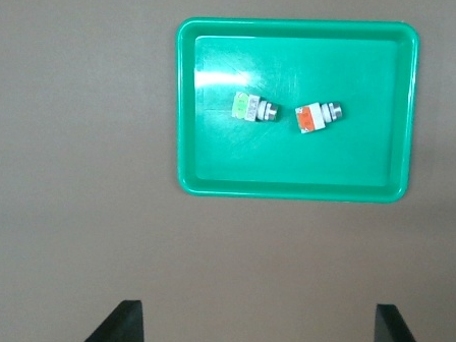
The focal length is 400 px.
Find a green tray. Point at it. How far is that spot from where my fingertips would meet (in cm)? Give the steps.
Where the fingertips would meet: at (259, 327), depth ≈ 16.4 cm
Green tray: at (295, 62), depth ≈ 57.5 cm
Ahead = object depth - fingertip depth = 57.5 - 16.4 = 41.1 cm
Right of the fingertips ≈ 2.7 cm
Down from the fingertips ≈ -23.1 cm
Total distance = √(ahead² + right² + down²) = √(41.1² + 2.7² + (-23.1)²) = 47.2 cm
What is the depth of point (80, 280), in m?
0.65
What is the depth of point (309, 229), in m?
0.62
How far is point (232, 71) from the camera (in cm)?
58.0
